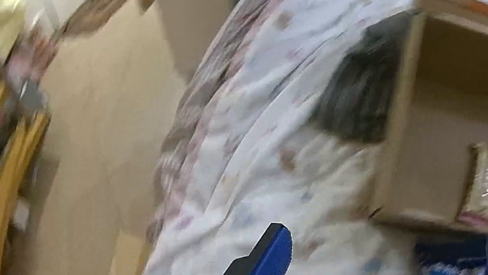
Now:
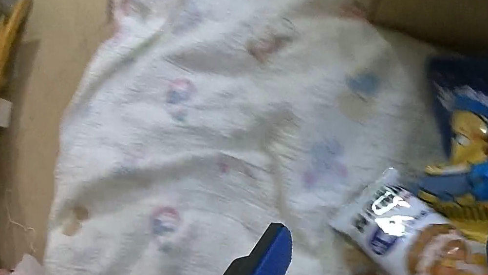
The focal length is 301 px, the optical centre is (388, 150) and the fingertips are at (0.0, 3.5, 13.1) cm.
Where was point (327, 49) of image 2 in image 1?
[345, 248]
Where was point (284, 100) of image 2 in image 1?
out of view
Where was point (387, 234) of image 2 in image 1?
out of view
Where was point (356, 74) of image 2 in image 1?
[366, 261]
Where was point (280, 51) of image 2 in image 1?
[316, 251]
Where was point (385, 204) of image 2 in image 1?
out of view
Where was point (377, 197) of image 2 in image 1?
out of view
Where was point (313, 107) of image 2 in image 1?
out of view
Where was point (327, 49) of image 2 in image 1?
[345, 247]
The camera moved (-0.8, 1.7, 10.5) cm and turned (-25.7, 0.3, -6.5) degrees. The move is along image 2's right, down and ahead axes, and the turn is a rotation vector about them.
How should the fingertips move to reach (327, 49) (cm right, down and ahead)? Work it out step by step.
Same point in image 1: (345, 248)
Lens distortion: too large to triangulate
Depth by eye ≈ 15.4 cm
Right of the camera ≈ -3.3 cm
Down from the camera ≈ -5.4 cm
From the fingertips = (right, down, depth) - fingertips = (-3.3, -5.4, 15.4) - (0.0, 3.5, 13.1) = (-3.3, -8.9, 2.3) cm
If I closed now, would that point be between the fingertips? no
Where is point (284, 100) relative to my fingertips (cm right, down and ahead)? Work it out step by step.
Same point in image 1: out of view, so can't triangulate
Depth by eye ≈ 14.8 cm
Right of the camera ≈ -5.4 cm
Down from the camera ≈ -2.6 cm
From the fingertips = (right, down, depth) - fingertips = (-5.4, -2.6, 14.8) - (0.0, 3.5, 13.1) = (-5.4, -6.1, 1.7) cm
If I closed now, would that point be between the fingertips? no
